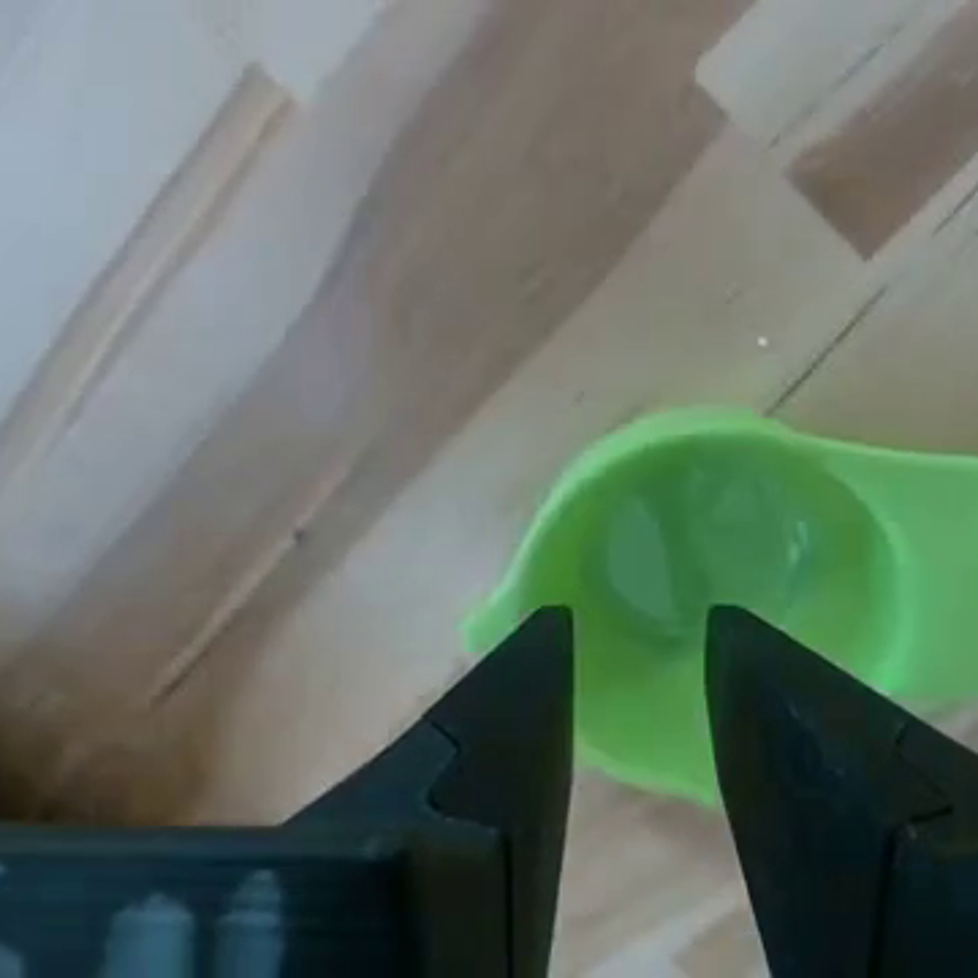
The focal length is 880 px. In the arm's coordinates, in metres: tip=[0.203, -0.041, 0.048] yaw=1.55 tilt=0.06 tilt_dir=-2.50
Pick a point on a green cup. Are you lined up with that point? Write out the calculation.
Green cup: at (886, 555)
Where the gripper would land: (635, 510)
Gap right in the picture ≈ 0.040 m
Gap up in the picture ≈ -0.001 m
Picture right, in the arm's axes = (cos(yaw), sin(yaw)) = (cos(1.55), sin(1.55)) = (0.021, 1.000)
Picture up, in the arm's axes = (-sin(yaw), cos(yaw)) = (-1.000, 0.021)
Move = gap right × picture right + gap up × picture up = 0.040 × (0.021, 1.000) + (-0.001) × (-1.000, 0.021) = (0.002, 0.040) m
Target = tip + move = (0.203, -0.041) + (0.002, 0.040) = (0.205, -0.001) m
Length of the move = √(0.002² + 0.040²) = 0.040 m
Lined up (within 0.02 m)? 0.040 ≥ 0.02, so no
